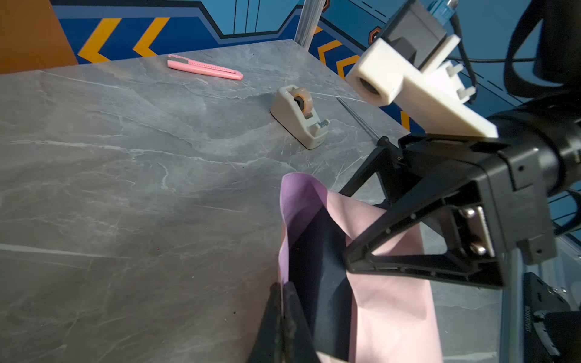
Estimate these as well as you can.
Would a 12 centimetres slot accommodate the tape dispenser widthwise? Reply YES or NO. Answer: YES
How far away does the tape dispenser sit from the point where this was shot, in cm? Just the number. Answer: 36.9
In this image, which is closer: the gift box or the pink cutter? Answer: gift box
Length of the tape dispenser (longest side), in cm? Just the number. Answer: 12.0
